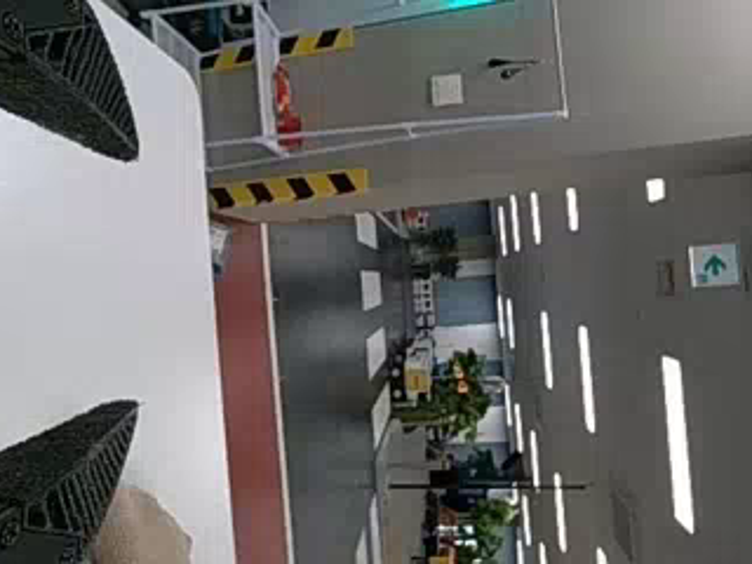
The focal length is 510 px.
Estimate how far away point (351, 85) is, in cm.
222.7
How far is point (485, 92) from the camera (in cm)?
209.8
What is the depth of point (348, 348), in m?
5.735
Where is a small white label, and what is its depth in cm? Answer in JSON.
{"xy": [715, 259], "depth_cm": 275.1}
